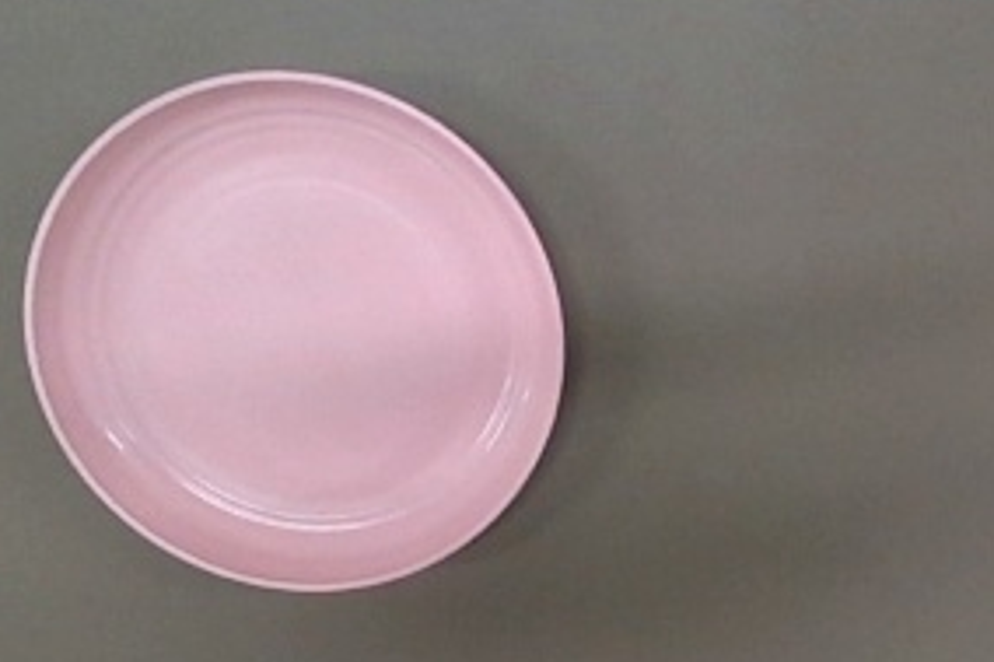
Q: After flipping this image so top swaps with bottom, is the pink plate @ (292, 302) on the right or left?
A: left
Q: Moving the pink plate @ (292, 302) which way, right or left, would make it less off-centre in the picture?
A: right
